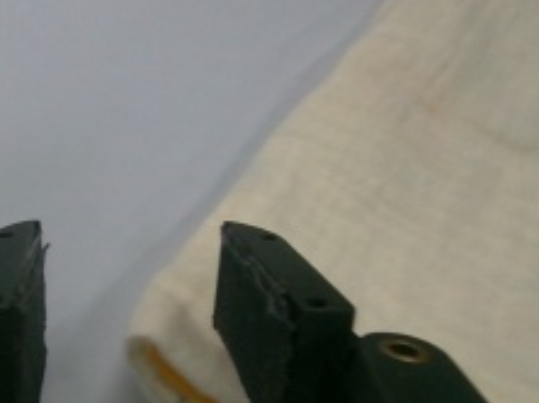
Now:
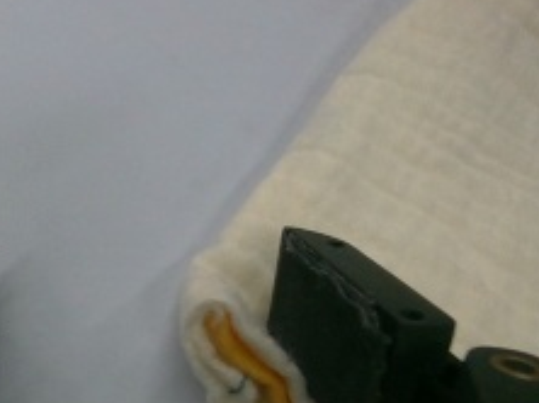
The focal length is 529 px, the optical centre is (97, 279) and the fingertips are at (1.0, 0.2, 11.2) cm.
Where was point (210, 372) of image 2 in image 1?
[153, 392]
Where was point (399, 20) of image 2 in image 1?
[317, 94]
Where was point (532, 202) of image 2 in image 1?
[420, 247]
